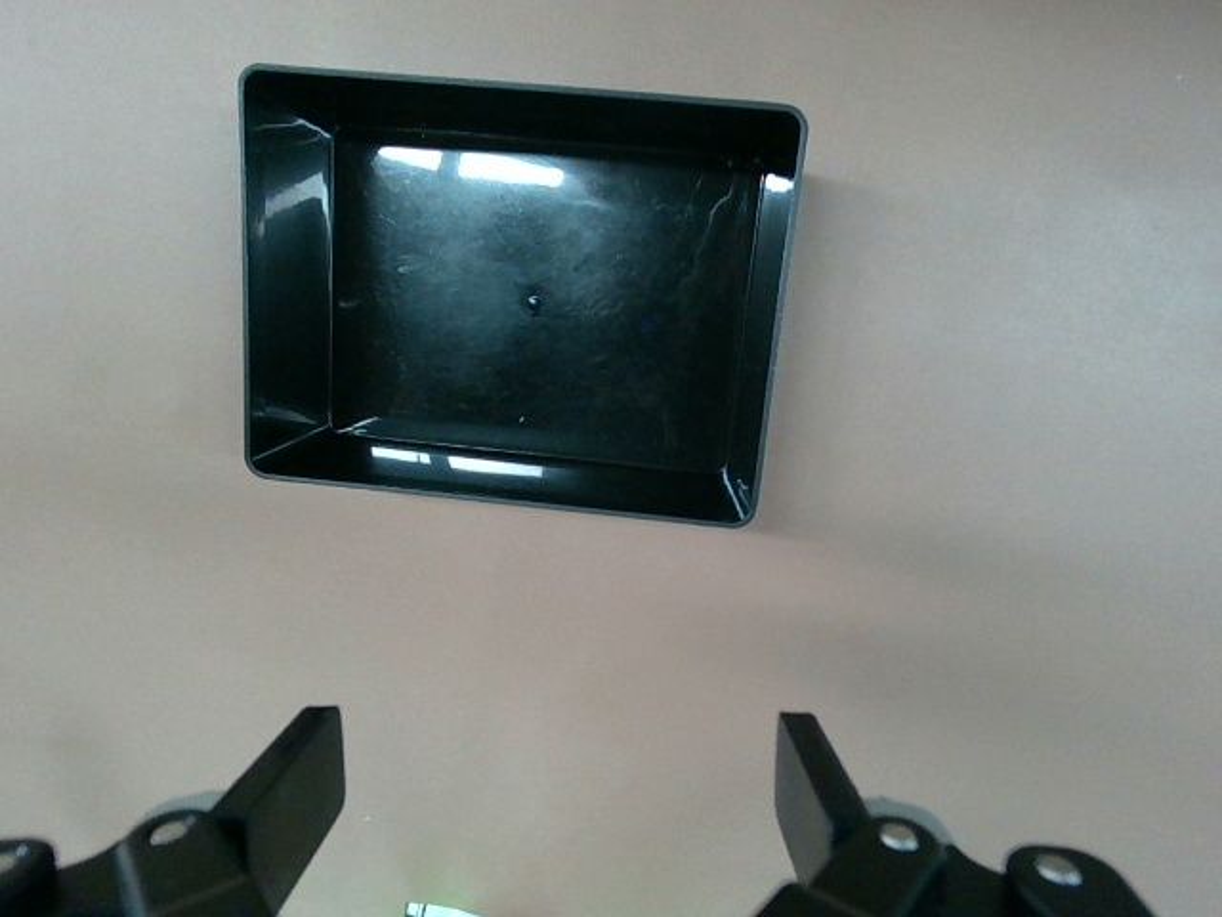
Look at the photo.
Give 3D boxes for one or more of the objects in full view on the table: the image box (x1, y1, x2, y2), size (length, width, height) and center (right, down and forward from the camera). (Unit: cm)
- black plastic tray: [241, 65, 806, 525], [33.7, 25.8, 8.6], [-5.8, -9.8, 49.5] cm

